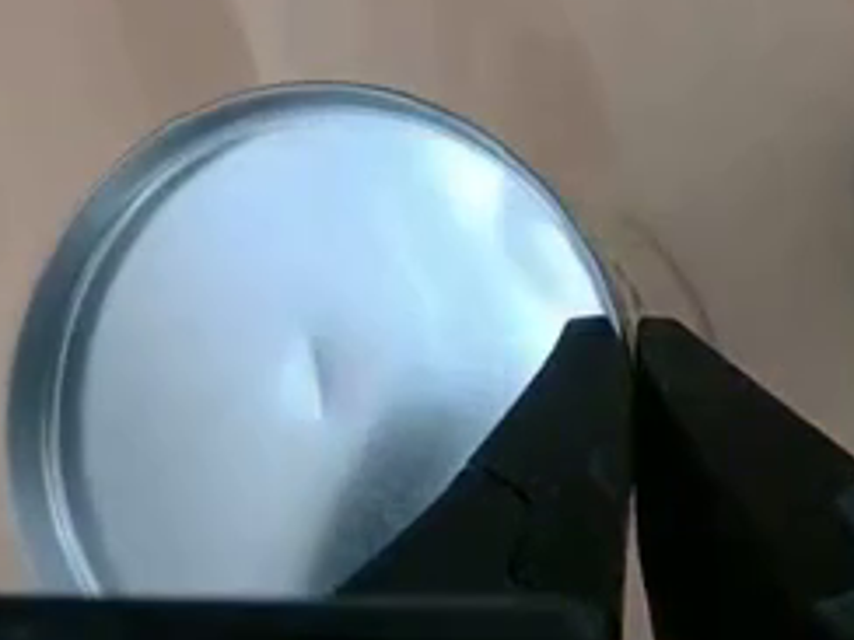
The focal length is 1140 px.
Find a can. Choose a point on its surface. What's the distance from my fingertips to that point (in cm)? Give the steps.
Where the fingertips would meet: at (619, 364), depth ~ 11.0 cm
Can: at (320, 274), depth ~ 12.4 cm
Ahead = object depth - fingertip depth = 12.4 - 11.0 = 1.4 cm
Right of the fingertips ~ -3.1 cm
Down from the fingertips ~ -0.7 cm
Straight-line distance = sqrt(ahead**2 + right**2 + down**2) = sqrt(1.4**2 + (-3.1)**2 + (-0.7)**2) = 3.5 cm
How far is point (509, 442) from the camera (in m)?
0.08
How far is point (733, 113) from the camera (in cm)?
23.4
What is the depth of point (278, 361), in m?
0.12
